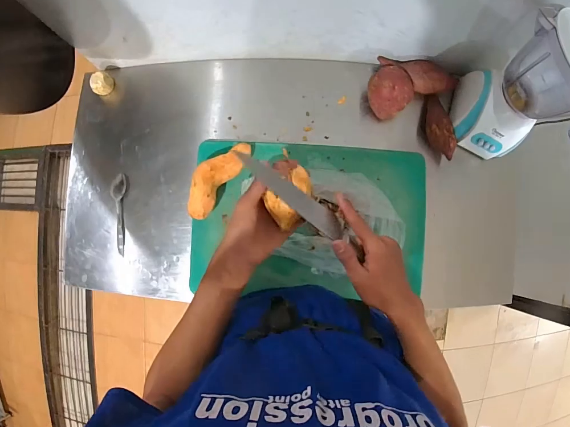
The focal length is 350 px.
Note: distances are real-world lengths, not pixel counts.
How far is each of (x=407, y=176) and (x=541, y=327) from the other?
1.682 meters

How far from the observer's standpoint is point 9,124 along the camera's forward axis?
1519 mm

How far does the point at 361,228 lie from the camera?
0.457 metres

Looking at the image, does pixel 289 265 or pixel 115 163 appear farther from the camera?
pixel 115 163

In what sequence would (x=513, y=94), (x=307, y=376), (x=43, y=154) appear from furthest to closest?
(x=43, y=154) > (x=513, y=94) > (x=307, y=376)

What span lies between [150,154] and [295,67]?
1.143m

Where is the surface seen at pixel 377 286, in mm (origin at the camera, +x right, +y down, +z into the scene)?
(124, 96, 447)

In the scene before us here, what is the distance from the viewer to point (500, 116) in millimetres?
528

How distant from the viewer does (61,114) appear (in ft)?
4.996

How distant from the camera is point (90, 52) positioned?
60.6cm

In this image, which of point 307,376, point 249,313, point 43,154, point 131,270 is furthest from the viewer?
point 43,154

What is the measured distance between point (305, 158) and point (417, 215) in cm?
24.6

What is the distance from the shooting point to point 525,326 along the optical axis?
1504 mm

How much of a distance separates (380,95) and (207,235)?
42.2 centimetres

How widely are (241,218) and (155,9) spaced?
1.266 ft

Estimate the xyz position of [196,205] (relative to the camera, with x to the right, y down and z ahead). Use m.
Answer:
(-0.157, -0.014, 0.609)

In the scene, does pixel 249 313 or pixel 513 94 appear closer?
pixel 249 313

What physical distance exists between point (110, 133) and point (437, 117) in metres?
0.685

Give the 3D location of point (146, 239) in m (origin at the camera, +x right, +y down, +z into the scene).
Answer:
(-0.279, 0.054, 0.671)

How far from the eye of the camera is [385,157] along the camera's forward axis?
65.8 centimetres

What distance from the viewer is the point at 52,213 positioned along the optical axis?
4.881 feet

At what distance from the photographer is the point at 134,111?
684mm

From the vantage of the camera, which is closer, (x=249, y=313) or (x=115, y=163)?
(x=249, y=313)
